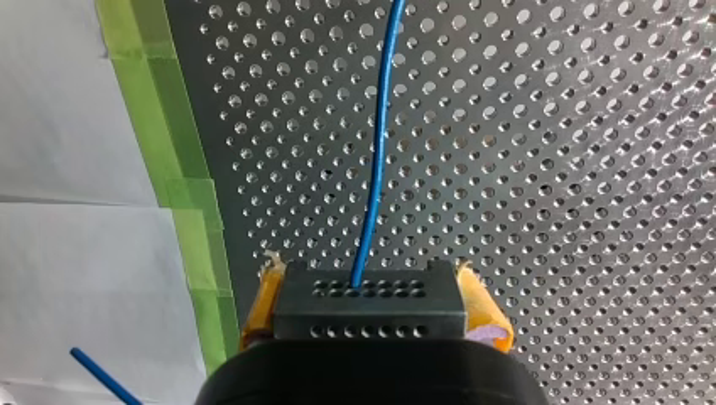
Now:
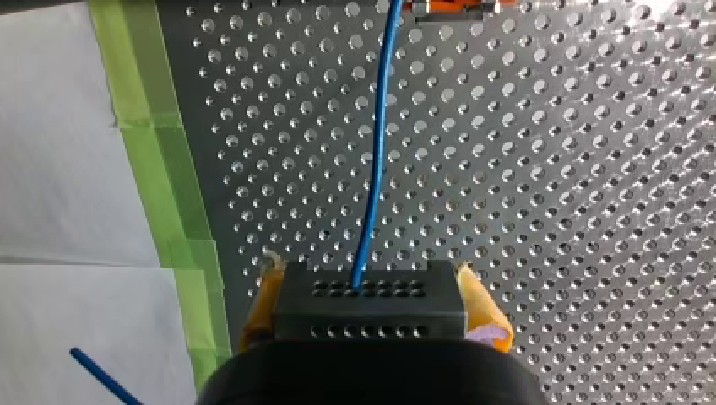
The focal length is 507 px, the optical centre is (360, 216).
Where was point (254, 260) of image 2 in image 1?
[254, 200]
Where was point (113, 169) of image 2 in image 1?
[106, 104]
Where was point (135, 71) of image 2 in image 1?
out of view
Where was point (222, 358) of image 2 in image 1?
[223, 300]
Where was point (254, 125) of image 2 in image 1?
[251, 57]
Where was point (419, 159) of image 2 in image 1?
[425, 94]
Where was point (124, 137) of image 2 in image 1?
[115, 69]
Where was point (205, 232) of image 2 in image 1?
[203, 171]
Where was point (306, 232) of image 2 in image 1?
[307, 171]
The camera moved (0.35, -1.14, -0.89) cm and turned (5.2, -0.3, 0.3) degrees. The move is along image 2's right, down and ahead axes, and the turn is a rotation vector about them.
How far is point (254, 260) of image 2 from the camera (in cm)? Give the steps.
Match in image 1: (254, 200)
Lens distortion: small
With the camera's turn undone = (254, 200) rotated by (-5.2, 0.3, -0.3) degrees = (257, 247)
Parallax in y = 247 - 260 = -13 px
Pixels from centre = 247 - 216 = 31 px
Depth = (focal length * move down - pixels from centre * move ahead) / parallax = (507 * (-1.14) - 31 * (-0.89)) / (-13) = (-577.98 - (-27.59)) / (-13) = -550.39 / (-13) = 42.3 cm
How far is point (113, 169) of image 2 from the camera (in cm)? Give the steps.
Match in image 1: (106, 104)
Lens distortion: small
With the camera's turn undone = (106, 104) rotated by (-5.2, 0.3, -0.3) degrees = (113, 153)
Parallax in y = 153 - 169 = -16 px
Pixels from centre = 153 - 216 = -63 px
Depth = (focal length * move down - pixels from centre * move ahead) / parallax = (507 * (-1.14) - (-63) * (-0.89)) / (-16) = (-577.98 - 56.07) / (-16) = -634.05 / (-16) = 39.6 cm
